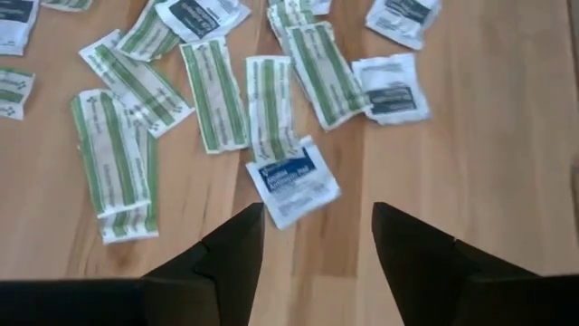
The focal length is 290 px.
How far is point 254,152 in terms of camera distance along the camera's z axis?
0.673 feet

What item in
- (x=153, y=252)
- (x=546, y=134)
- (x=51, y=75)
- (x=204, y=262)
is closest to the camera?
(x=204, y=262)

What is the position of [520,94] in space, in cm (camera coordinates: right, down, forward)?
(18.4, -5.5, 23.8)

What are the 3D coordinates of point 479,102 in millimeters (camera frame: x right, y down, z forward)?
(147, -47, 232)

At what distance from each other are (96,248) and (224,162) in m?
0.096

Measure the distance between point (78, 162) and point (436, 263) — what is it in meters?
0.220

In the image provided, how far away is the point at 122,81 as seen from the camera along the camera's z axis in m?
0.209

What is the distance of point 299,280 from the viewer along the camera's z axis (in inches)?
7.46

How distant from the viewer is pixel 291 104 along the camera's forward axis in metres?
0.217

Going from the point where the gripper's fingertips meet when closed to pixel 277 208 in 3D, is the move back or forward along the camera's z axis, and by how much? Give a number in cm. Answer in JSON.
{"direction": "forward", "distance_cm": 9.0}

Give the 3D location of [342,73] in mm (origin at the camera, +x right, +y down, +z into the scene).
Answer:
(36, -67, 223)

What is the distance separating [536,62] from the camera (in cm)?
24.6

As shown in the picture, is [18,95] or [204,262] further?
[18,95]

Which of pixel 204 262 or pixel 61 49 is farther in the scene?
pixel 61 49

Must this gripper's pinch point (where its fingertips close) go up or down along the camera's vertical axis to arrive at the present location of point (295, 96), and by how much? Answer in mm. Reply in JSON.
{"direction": "up", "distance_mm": 68}

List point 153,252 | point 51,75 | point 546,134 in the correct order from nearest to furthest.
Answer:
point 153,252, point 51,75, point 546,134

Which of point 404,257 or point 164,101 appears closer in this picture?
point 404,257

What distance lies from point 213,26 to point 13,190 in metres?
0.174

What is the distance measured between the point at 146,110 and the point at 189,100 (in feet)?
0.101

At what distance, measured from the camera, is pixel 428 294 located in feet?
0.231

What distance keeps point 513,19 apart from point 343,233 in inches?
9.50

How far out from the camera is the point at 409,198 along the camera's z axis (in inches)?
8.22

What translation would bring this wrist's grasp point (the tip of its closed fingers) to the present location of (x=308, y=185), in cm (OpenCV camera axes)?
(-0.2, -0.3, 9.5)

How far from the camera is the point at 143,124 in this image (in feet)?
0.668

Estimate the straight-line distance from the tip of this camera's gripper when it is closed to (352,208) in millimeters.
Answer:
100

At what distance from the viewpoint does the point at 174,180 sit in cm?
19.7

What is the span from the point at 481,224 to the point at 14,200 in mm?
314
